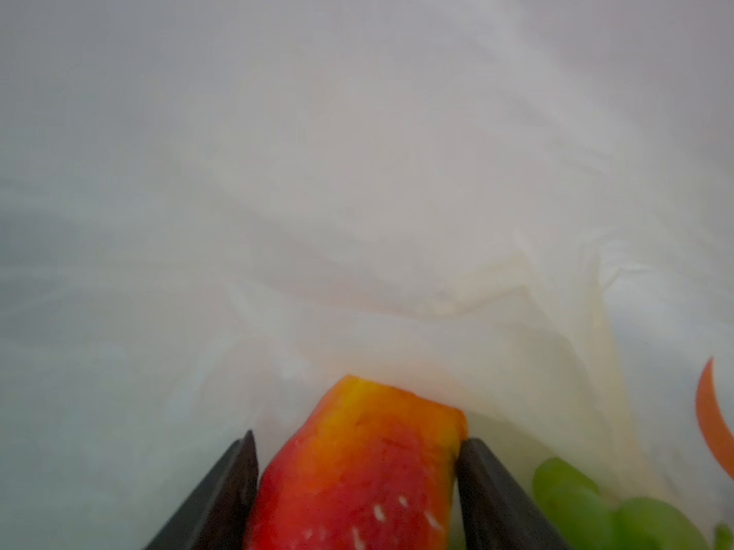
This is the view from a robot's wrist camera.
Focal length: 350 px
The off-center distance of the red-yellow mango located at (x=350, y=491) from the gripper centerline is 0.2 cm left.
